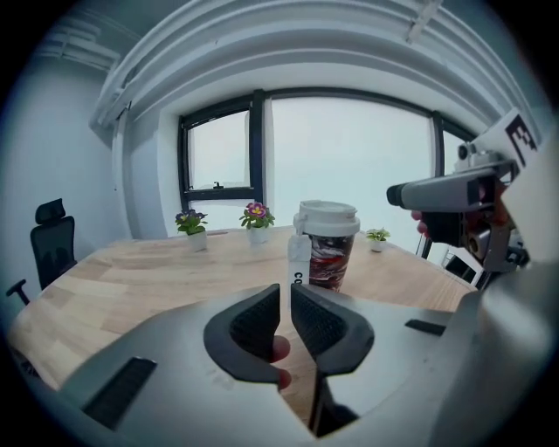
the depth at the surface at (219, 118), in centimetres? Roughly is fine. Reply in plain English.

The z-distance from the camera to the surface at (219, 118) is 98 cm.

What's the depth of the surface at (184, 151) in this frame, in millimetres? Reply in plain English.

Along the camera's viewing axis, the surface at (184, 151) is 1105 mm out.

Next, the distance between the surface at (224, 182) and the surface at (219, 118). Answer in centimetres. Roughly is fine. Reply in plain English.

The real-world distance between the surface at (224, 182) and the surface at (219, 118) is approximately 63 cm.

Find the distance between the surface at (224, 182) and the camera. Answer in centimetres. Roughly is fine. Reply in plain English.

In camera coordinates, the surface at (224, 182) has a depth of 119 cm.

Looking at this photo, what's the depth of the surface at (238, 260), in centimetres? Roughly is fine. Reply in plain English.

From the viewpoint of this photo, the surface at (238, 260) is 38 cm away.

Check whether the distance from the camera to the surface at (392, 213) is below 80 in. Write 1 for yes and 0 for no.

1

